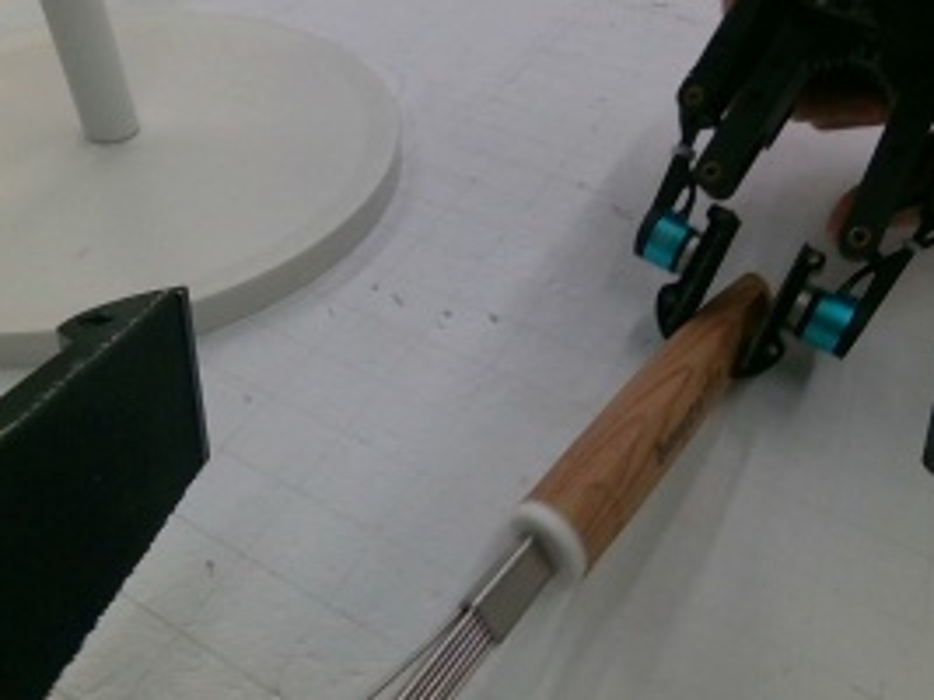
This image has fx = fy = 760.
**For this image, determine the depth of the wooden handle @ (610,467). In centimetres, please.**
approximately 16.8 centimetres

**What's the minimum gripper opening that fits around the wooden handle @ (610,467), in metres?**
approximately 0.020 metres

